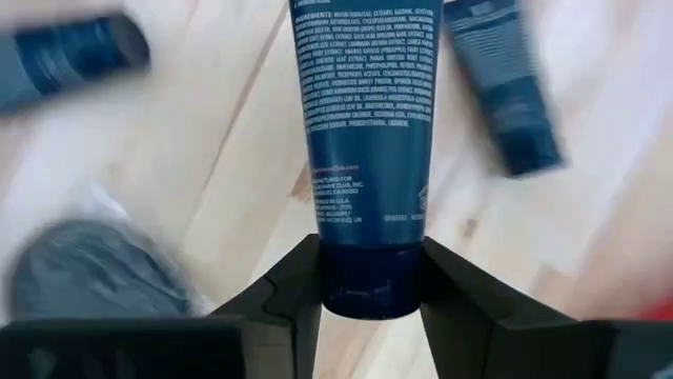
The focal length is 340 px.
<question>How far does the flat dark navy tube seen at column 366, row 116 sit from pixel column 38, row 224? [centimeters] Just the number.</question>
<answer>20.4</answer>
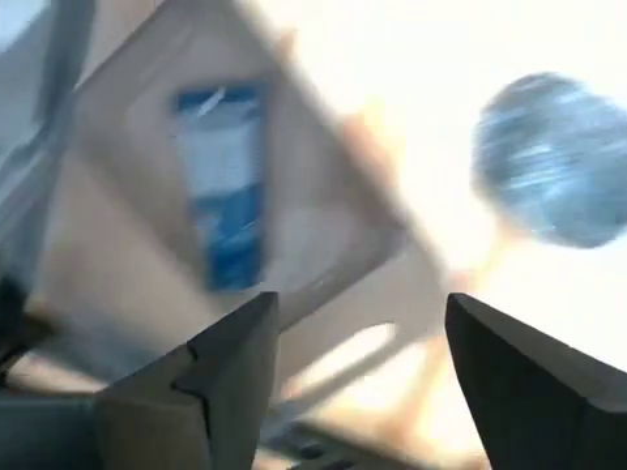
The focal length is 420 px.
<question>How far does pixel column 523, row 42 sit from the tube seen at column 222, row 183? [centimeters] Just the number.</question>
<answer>16.1</answer>
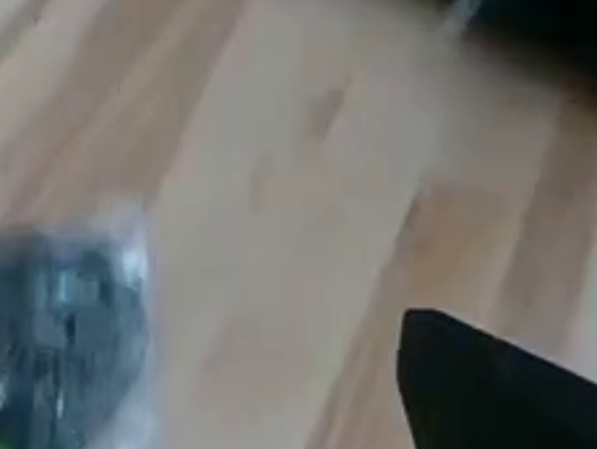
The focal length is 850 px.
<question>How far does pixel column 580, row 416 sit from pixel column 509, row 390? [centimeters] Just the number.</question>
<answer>0.8</answer>
